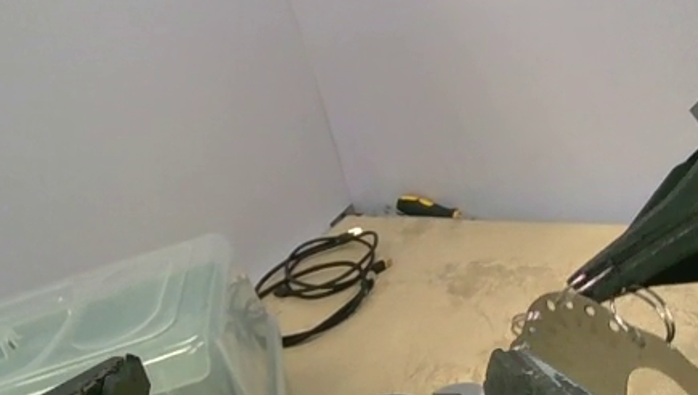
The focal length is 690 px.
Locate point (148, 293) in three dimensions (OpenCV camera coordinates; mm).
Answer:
(-144, 69, 493)

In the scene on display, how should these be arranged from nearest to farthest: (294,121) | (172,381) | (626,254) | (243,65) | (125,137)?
(626,254)
(172,381)
(125,137)
(243,65)
(294,121)

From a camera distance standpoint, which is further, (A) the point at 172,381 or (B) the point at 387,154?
(B) the point at 387,154

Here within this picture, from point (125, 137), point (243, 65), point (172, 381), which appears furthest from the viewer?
point (243, 65)

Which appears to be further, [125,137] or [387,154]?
[387,154]

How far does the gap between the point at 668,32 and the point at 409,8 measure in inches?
13.01

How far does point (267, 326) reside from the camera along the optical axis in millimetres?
589

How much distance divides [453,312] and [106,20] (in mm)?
527

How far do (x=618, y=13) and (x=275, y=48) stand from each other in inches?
18.94

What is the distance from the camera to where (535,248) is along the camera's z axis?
0.84 m

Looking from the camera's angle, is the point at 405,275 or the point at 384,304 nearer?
the point at 384,304

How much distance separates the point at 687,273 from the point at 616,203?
680 mm

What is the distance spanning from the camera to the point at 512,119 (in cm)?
92.4

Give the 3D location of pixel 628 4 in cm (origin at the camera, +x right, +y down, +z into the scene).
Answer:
(30.8, -21.2, 77.5)

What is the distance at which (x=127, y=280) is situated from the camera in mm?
529

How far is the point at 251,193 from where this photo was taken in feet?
3.28

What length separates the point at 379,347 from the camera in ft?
2.43

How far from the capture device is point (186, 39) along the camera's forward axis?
0.92 m

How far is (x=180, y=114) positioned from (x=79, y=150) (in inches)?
5.90

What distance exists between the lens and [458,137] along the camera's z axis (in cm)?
98.9

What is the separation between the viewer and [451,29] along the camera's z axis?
36.24 inches

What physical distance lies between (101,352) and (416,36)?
0.66 meters

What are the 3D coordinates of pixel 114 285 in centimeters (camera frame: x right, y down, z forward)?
(-18.0, 6.8, 52.8)
